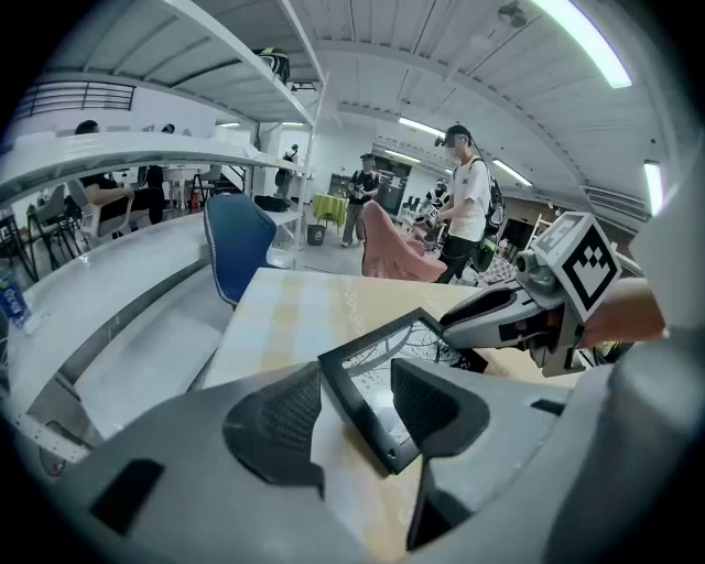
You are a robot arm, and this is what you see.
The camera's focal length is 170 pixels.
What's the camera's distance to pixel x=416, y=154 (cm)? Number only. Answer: 454.4
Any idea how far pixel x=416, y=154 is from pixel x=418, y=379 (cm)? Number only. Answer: 645.7
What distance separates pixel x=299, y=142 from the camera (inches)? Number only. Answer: 156.4
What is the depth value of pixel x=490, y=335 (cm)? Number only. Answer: 13.1
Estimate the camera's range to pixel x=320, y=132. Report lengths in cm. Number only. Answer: 383.1
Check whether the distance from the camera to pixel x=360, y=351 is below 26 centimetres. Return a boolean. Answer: True
